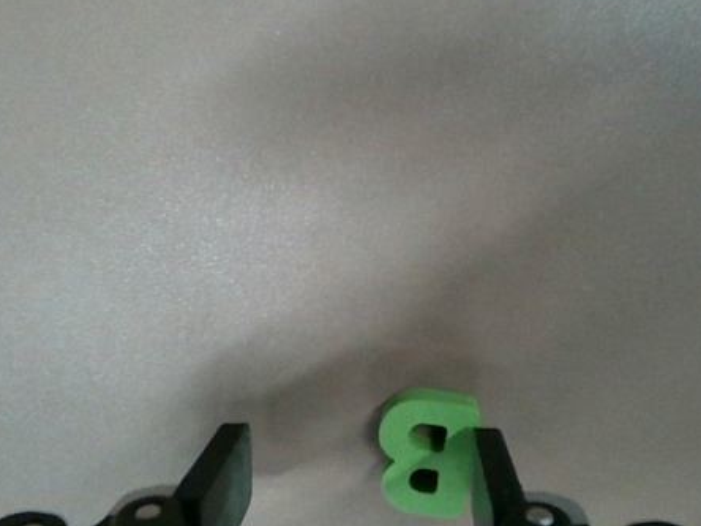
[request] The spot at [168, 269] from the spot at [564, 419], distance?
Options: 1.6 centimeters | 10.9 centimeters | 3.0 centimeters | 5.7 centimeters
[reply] 10.9 centimeters
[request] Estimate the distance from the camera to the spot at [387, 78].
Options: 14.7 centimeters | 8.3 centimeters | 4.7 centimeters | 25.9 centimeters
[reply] 14.7 centimeters
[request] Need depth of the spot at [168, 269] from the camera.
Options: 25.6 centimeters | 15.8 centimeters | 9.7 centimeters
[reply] 15.8 centimeters
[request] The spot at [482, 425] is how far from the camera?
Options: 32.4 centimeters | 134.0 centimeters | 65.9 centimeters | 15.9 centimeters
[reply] 15.9 centimeters
